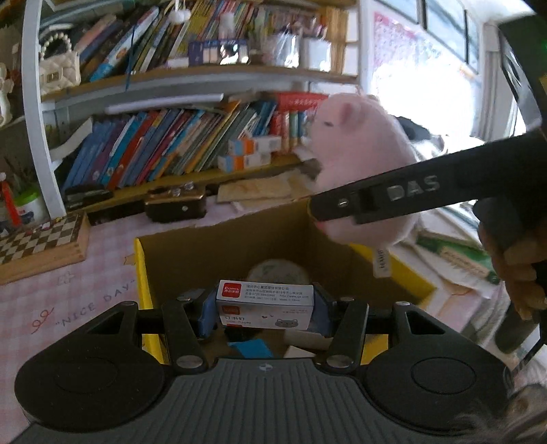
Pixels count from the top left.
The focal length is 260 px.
Query: Identify whichever of the small white staple box at [265, 301] and the open yellow cardboard box at [142, 270] lies farther from the camera.
Result: The open yellow cardboard box
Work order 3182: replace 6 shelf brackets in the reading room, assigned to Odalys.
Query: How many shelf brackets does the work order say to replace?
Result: 6 brackets
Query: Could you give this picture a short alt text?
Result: A robot gripper holds a small red and white box above an open yellow box, with crowded bookshelves behind.
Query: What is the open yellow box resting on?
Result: It is resting on a table with a pale, patterned covering.
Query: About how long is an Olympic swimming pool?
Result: 50 metres
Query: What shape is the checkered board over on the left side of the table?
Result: It looks like a flat board with straight edges and square corners.
